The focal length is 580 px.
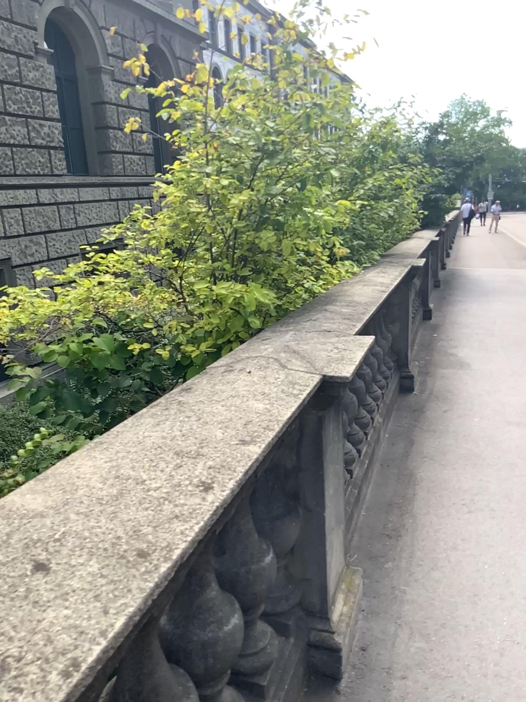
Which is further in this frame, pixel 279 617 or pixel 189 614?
pixel 279 617

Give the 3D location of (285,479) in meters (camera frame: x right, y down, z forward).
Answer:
(0.07, 0.41, 1.73)

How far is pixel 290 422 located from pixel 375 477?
169cm

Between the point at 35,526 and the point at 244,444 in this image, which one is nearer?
the point at 35,526

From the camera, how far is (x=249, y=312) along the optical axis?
2.50 meters

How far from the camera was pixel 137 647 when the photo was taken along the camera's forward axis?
3.35 feet

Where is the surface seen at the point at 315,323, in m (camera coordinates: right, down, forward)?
(0.20, -0.08, 2.20)

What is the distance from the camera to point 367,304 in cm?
261

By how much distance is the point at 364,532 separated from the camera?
273cm

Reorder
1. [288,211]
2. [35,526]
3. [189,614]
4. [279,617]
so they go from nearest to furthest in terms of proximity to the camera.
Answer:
[35,526] → [189,614] → [279,617] → [288,211]

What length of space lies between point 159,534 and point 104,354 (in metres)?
2.10

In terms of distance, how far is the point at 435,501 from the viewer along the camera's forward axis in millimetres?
2969

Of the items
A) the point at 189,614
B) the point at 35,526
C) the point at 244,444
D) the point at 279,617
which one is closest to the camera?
the point at 35,526

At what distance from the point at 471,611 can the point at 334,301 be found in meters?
1.37

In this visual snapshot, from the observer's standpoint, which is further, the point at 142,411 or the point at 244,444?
the point at 142,411

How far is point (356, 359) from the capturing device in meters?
1.77

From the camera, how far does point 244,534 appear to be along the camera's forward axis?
4.89 ft

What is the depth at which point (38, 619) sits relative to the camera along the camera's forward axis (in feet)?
2.06

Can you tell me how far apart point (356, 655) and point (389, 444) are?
1871 mm

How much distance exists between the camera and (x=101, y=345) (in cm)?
278

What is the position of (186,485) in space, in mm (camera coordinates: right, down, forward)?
(-121, 228, 927)

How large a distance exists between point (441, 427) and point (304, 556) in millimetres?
2342

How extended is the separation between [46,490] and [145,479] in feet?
0.50
